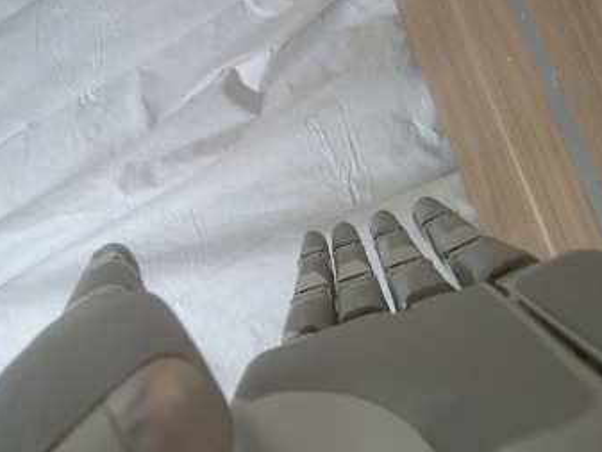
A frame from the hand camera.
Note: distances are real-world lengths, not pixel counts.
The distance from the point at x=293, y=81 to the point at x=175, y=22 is 21.7 cm.
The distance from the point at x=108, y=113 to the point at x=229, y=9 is 25.5 cm.
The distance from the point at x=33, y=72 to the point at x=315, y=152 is 50.7 cm.
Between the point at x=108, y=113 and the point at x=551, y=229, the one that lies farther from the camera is the point at x=108, y=113.
